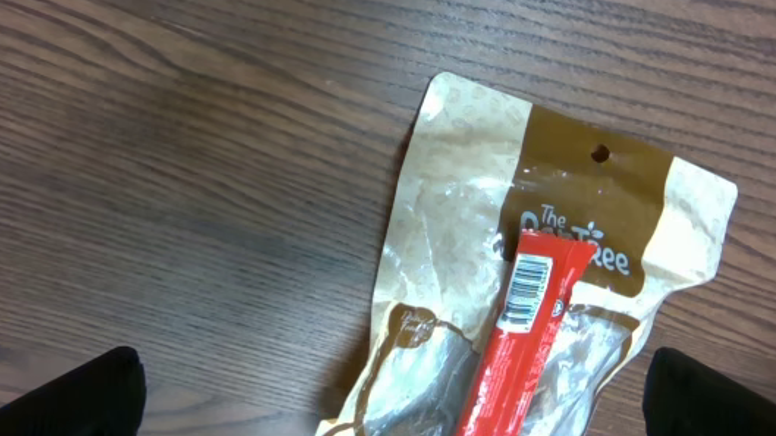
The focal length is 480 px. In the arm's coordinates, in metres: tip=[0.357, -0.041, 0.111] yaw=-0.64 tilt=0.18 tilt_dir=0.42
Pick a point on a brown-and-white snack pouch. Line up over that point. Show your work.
Brown-and-white snack pouch: pixel (511, 168)
Where the gripper would land: (362, 201)
Offset right in the picture ≈ 0.062 m
Offset up in the picture ≈ 0.017 m
Picture right, in the arm's axes = (cos(yaw), sin(yaw)) = (cos(-0.64), sin(-0.64)) = (0.802, -0.597)
Picture up, in the arm's axes = (-sin(yaw), cos(yaw)) = (0.597, 0.802)
Move = offset right · picture right + offset up · picture up = 0.062 · (0.802, -0.597) + 0.017 · (0.597, 0.802) = (0.060, -0.023) m
Target = tip + move = (0.357, -0.041) + (0.060, -0.023) = (0.417, -0.064) m
Distance to move = √(0.060² + (-0.023)²) = 0.064 m
Lined up before the move (within 0.02 m)? 0.064 ≥ 0.02, so no
